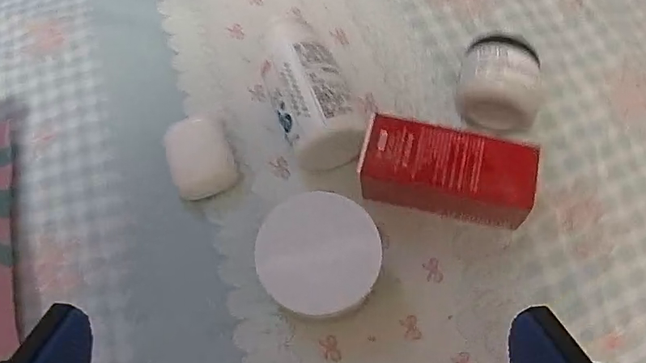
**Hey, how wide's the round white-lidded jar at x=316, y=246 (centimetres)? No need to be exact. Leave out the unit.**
7

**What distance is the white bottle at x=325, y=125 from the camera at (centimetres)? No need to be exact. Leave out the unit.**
28

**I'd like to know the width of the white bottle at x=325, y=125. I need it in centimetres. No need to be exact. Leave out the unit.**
5

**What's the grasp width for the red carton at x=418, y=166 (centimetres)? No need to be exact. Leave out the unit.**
5

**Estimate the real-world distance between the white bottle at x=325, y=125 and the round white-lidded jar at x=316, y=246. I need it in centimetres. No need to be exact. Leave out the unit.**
7

